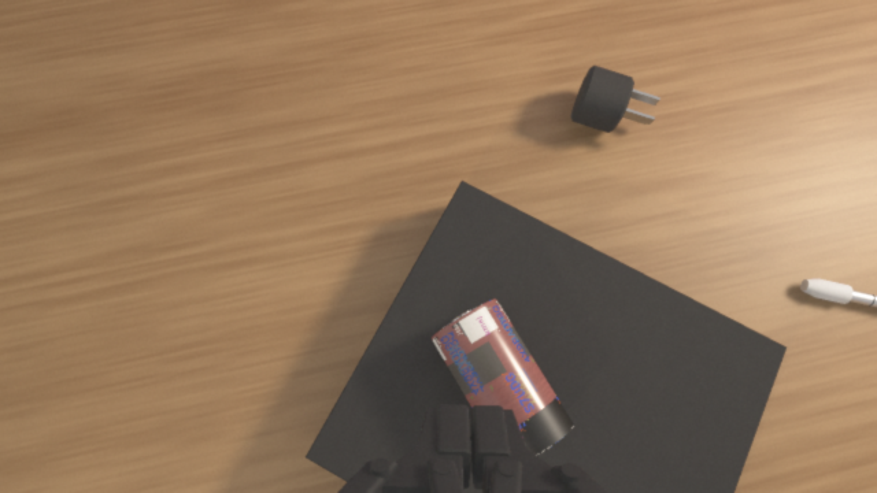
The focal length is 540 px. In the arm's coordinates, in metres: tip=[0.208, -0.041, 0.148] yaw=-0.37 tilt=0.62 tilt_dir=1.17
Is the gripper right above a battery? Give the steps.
Battery: at (502, 374)
Spot straight below the gripper: (452, 409)
Error right in the picture ≈ 0.018 m
Error up in the picture ≈ 0.015 m
Picture right, in the arm's axes = (cos(yaw), sin(yaw)) = (cos(-0.37), sin(-0.37)) = (0.932, -0.362)
Picture up, in the arm's axes = (-sin(yaw), cos(yaw)) = (0.362, 0.932)
Move = error right * picture right + error up * picture up = 0.018 * (0.932, -0.362) + 0.015 * (0.362, 0.932) = (0.022, 0.007) m
Target = tip + move = (0.208, -0.041) + (0.022, 0.007) = (0.230, -0.034) m
Length of the move = sqrt(0.022^2 + 0.007^2) = 0.023 m
Lined up (within 0.02 m)? 0.023 >= 0.02, so no
